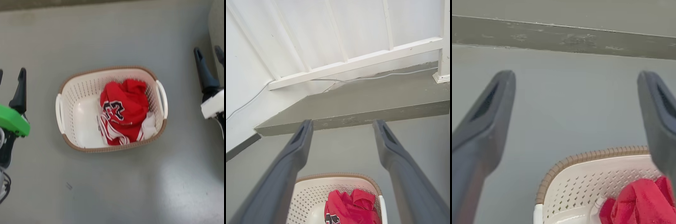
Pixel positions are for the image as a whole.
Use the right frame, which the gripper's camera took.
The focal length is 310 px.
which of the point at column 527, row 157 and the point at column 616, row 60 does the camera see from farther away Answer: The point at column 616, row 60.
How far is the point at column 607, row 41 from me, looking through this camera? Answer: ~67.9 centimetres.
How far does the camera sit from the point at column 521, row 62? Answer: ~64.2 centimetres.
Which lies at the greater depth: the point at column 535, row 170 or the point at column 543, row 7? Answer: The point at column 543, row 7.
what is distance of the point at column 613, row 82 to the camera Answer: ~67.0 centimetres.
